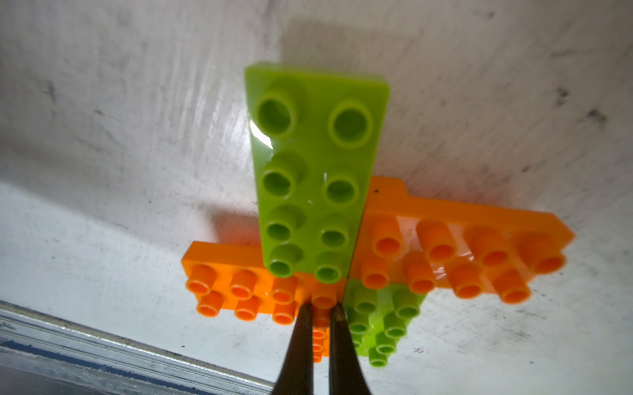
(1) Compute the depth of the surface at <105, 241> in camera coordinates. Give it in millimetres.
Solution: 107 millimetres
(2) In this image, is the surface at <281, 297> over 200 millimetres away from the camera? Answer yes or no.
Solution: No
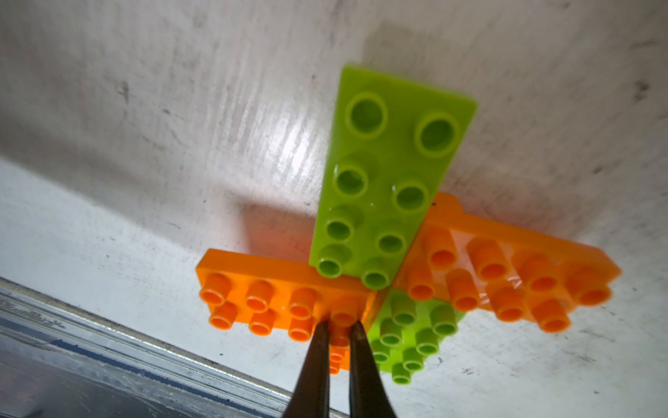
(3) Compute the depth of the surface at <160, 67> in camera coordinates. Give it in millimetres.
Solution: 75 millimetres
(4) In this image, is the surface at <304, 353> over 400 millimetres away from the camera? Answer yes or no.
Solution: No
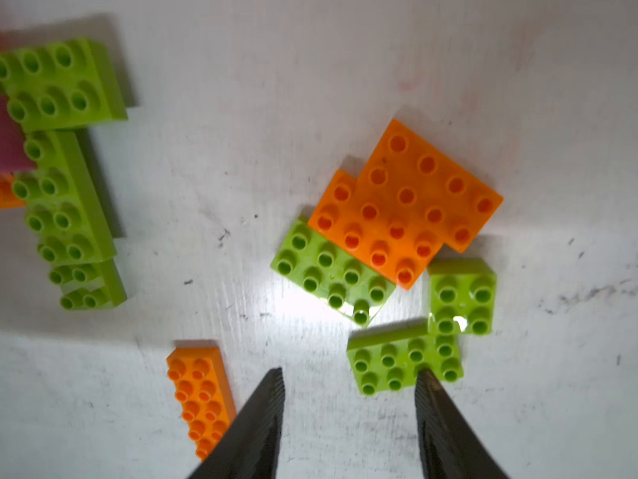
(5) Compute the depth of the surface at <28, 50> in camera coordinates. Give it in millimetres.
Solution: 128 millimetres
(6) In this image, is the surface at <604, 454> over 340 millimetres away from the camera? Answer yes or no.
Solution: No
